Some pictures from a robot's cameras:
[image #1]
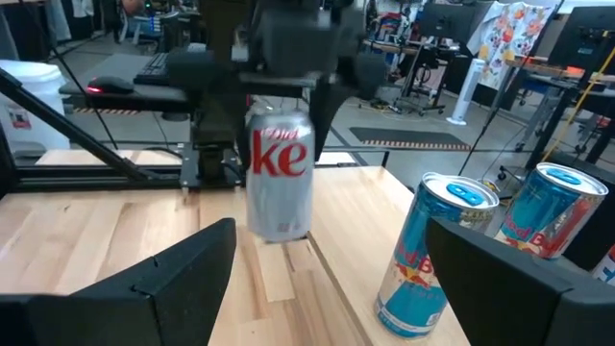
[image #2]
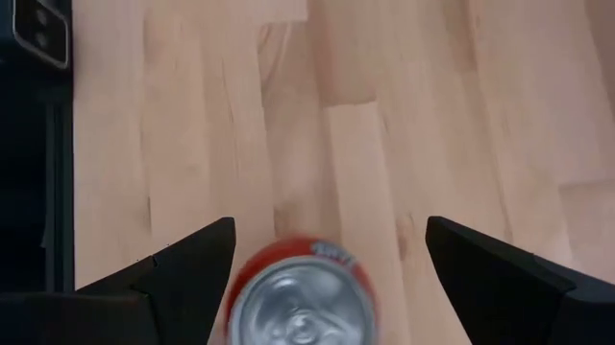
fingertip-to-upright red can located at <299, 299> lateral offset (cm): 1.2 to the left
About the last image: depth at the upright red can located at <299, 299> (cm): 11.1
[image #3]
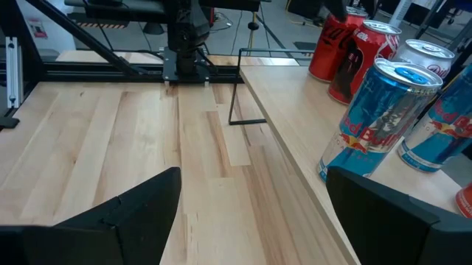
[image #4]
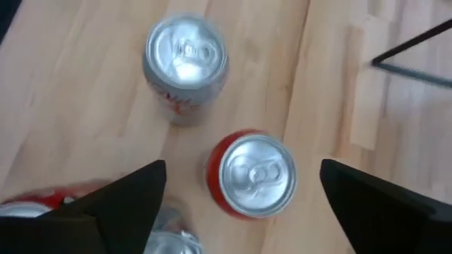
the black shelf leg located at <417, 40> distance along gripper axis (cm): 19.8
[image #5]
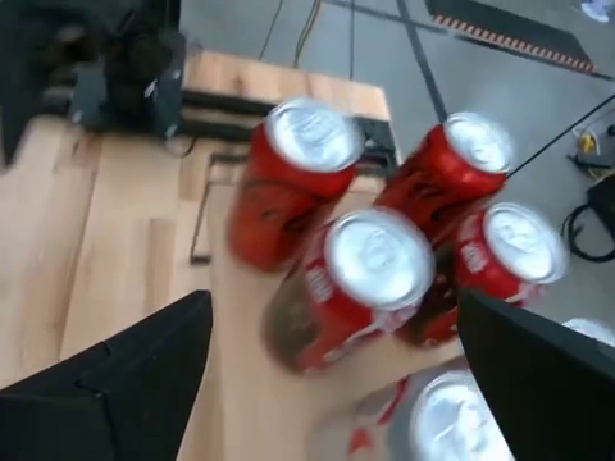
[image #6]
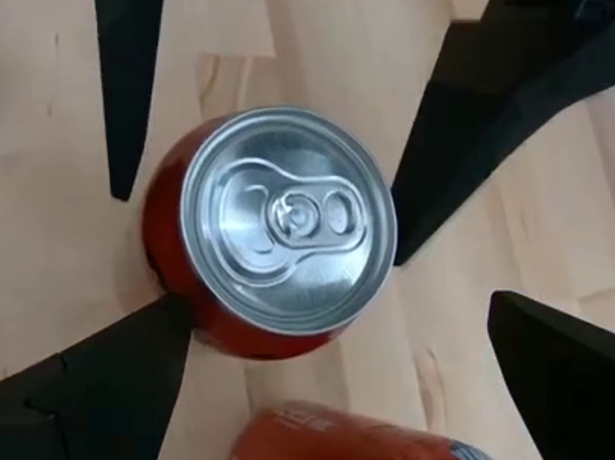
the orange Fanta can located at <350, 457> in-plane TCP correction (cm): 0.4 to the right, then 6.0 down
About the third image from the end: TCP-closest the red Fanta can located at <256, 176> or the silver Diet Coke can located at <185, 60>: red Fanta can
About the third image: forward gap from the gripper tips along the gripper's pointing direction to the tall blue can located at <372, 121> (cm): 10.0
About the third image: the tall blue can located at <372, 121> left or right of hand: right
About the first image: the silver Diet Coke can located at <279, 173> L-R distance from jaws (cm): 3.4 to the left
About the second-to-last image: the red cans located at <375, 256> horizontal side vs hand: right
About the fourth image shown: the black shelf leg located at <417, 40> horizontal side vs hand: right
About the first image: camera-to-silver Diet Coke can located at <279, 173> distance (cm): 27.8
